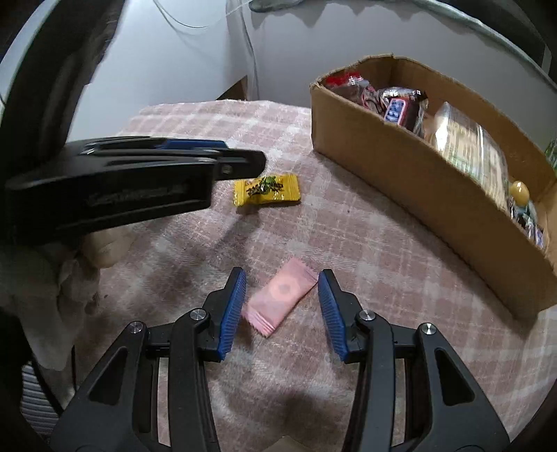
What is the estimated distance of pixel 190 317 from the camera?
2.83 inches

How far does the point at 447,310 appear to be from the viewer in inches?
3.91

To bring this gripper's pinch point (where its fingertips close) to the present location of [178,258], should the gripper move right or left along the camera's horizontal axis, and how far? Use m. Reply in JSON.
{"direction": "left", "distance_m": 0.074}

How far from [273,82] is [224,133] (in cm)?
53.6

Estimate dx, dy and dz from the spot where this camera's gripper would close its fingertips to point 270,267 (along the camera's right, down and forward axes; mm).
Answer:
(-7, -6, 3)

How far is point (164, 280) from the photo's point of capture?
0.134m

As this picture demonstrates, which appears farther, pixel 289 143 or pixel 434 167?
pixel 289 143

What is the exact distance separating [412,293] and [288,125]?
0.608 ft

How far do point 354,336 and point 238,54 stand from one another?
2.418 feet

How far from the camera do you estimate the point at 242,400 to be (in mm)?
88

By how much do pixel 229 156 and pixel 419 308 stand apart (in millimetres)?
149

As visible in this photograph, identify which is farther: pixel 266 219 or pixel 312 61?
pixel 312 61

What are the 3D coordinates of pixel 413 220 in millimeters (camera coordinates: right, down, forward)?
(98, 0, 136)

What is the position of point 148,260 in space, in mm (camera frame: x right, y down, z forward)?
(-102, 32, 143)

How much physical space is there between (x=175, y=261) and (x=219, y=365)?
79 mm

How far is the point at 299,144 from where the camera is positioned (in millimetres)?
186

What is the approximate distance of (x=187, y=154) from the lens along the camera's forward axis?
0.284 feet

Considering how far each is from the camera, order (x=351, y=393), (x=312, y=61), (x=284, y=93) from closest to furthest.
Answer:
(x=351, y=393) < (x=312, y=61) < (x=284, y=93)

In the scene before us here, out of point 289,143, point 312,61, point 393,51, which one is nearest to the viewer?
point 289,143

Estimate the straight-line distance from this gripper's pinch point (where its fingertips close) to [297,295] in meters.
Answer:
0.016

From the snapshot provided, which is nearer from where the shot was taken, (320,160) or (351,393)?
(351,393)

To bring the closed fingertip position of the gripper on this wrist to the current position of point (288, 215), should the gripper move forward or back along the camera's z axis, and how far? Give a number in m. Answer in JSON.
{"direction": "forward", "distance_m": 0.020}

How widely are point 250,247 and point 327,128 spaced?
0.101 m

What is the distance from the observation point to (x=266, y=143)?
0.628 ft

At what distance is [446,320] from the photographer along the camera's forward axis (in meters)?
0.096

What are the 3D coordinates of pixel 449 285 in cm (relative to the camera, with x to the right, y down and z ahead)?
(11.6, 4.5, 10.7)

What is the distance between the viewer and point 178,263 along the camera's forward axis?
140 mm
